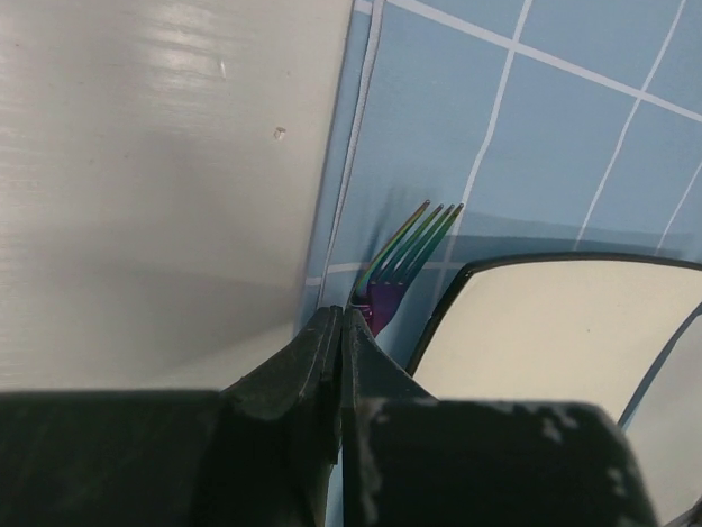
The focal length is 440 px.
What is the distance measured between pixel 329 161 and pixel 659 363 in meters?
0.305

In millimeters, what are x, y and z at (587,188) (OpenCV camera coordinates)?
(108, -34, 198)

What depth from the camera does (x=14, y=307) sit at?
11.0 centimetres

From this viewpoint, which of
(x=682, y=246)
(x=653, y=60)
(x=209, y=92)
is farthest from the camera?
(x=682, y=246)

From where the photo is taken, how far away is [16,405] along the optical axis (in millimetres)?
34

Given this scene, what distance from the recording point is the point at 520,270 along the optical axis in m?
0.184

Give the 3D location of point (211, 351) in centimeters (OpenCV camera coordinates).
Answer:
(-4.5, 2.8, 14.2)

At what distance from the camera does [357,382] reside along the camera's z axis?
83mm

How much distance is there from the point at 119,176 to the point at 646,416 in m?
0.442

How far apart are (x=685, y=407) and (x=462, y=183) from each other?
420mm

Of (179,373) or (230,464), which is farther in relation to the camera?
(179,373)

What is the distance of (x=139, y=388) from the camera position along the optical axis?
13.6cm

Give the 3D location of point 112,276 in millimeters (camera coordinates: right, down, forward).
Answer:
(-64, 4, 118)

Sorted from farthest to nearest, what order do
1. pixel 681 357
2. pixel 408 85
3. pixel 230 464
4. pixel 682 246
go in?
pixel 681 357 → pixel 682 246 → pixel 408 85 → pixel 230 464

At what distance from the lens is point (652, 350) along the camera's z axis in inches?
10.99

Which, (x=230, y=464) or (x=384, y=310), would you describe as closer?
(x=230, y=464)

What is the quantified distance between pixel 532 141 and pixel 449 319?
7.7 centimetres

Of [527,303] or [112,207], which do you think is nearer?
[112,207]

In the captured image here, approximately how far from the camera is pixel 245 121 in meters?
0.116

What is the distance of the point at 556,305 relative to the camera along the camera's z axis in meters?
0.213

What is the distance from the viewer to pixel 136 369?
0.434ft

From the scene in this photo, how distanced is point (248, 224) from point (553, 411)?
10.8cm

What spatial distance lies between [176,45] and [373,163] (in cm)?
6.4
